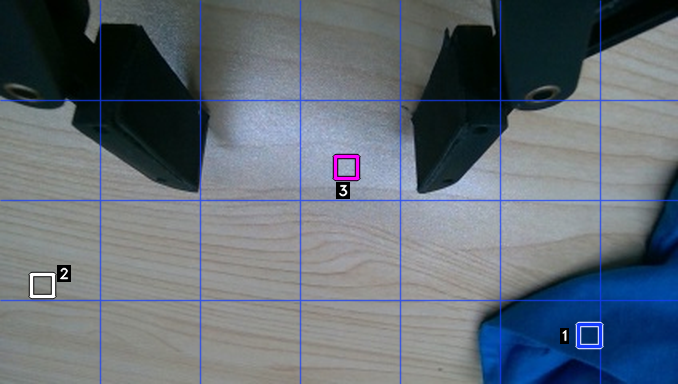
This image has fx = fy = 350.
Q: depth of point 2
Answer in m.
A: 0.139 meters
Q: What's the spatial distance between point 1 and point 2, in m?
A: 0.209 meters
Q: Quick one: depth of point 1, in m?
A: 0.121 meters
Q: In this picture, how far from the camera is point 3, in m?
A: 0.113 meters
